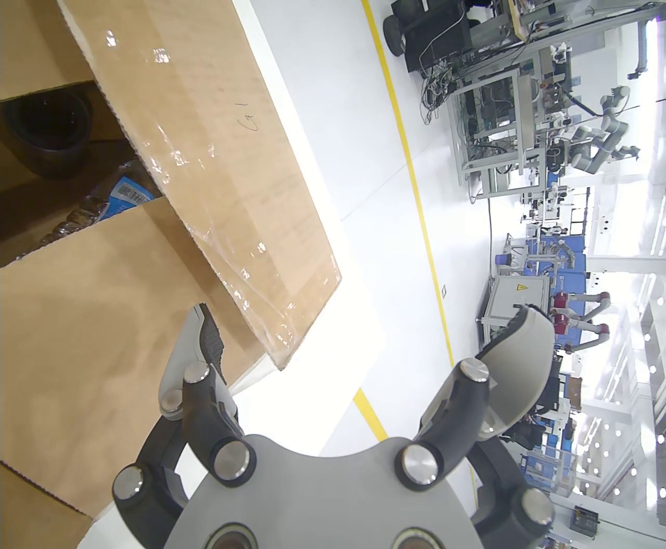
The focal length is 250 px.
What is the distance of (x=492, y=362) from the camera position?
76 millimetres

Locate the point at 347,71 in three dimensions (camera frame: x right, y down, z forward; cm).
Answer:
(10.4, -118.6, 141.5)

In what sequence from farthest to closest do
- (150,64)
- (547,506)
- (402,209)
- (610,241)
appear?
1. (610,241)
2. (402,209)
3. (150,64)
4. (547,506)

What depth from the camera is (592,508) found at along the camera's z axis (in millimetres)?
4158

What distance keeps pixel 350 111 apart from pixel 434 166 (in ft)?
4.231

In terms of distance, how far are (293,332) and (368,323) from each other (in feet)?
1.385

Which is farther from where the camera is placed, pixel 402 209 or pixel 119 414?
pixel 402 209

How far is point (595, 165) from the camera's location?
9.249 feet

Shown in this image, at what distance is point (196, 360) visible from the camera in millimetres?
94

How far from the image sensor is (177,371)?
90 mm

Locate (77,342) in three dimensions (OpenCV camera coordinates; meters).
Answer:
(-0.114, 0.030, 0.110)

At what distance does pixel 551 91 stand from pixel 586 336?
3705 millimetres

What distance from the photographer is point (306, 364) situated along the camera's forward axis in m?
0.448

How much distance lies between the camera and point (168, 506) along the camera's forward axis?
61mm

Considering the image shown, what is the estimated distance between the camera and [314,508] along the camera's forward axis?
0.164ft

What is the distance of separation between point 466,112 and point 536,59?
0.900 m

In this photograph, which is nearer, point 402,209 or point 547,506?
point 547,506

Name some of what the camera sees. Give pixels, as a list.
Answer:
- black cylinder [46,130]
- clear bottle [125,191]
